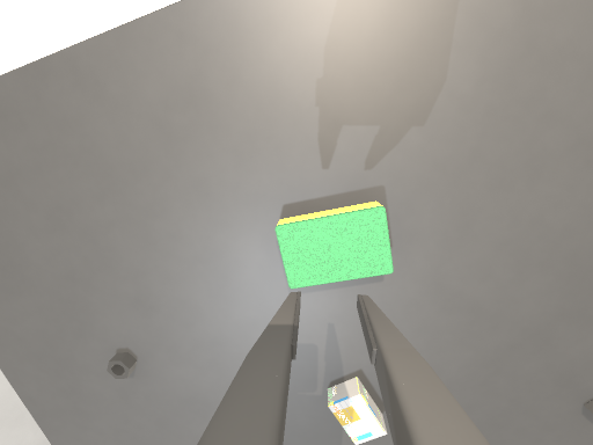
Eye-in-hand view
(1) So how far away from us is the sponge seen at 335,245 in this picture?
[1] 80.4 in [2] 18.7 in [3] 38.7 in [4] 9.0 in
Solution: 4
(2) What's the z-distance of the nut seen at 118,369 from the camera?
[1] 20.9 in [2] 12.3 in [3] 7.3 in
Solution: 2
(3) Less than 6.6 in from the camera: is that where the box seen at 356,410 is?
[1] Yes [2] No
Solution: 2
